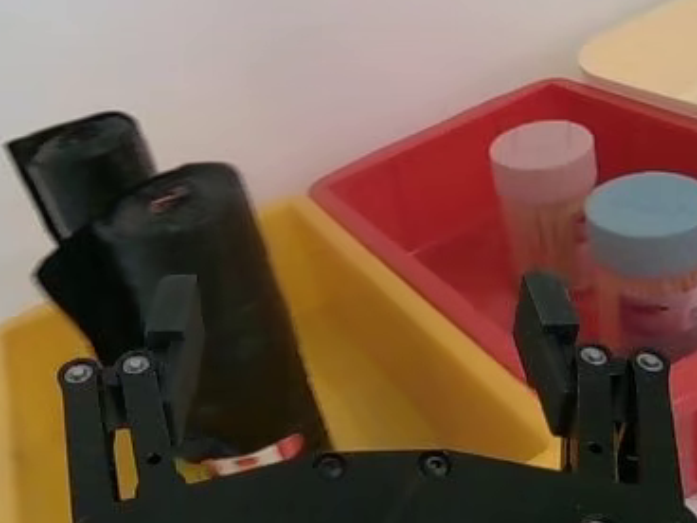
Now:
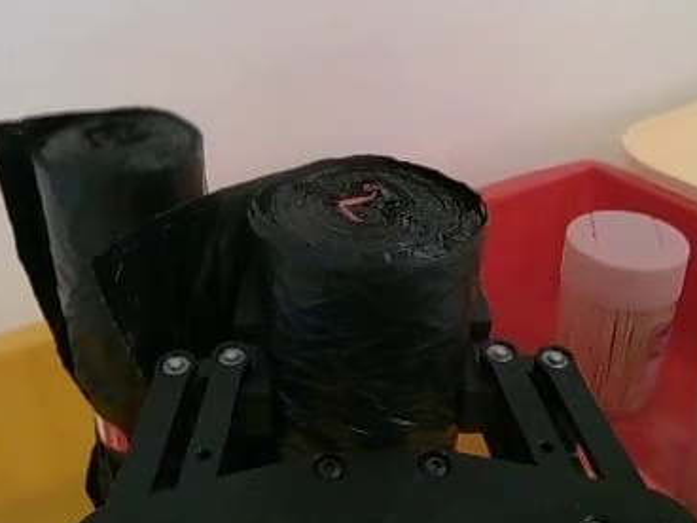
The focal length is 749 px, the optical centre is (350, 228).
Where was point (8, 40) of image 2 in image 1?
[0, 95]
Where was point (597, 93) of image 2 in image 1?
[558, 16]
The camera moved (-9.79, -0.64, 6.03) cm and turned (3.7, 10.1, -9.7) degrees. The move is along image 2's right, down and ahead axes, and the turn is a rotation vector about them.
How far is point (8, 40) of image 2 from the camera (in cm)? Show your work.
Match in image 1: (0, 95)
Lens distortion: small
Without the rotation = (0, 95) rotated by (-3.7, -10.1, 9.7) degrees = (-143, 59)
Parallax in x = -143 - 8 = -151 px
Pixels from centre = -143 - 350 = -493 px
Depth = (focal length * move right - pixels from centre * move ahead) / parallax = (749 * (-9.79) - (-493) * 6.03) / (-151) = (-7332.71 - (-2972.79)) / (-151) = -4359.92 / (-151) = 28.9 cm
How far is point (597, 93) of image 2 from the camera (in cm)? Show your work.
Match in image 1: (558, 16)
Lens distortion: small
Without the rotation = (558, 16) rotated by (-3.7, -10.1, 9.7) degrees = (446, 99)
Parallax in x = 446 - 597 = -151 px
Pixels from centre = 446 - 350 = 96 px
Depth = (focal length * move right - pixels from centre * move ahead) / parallax = (749 * (-9.79) - 96 * 6.03) / (-151) = (-7332.71 - 578.88) / (-151) = -7911.59 / (-151) = 52.4 cm
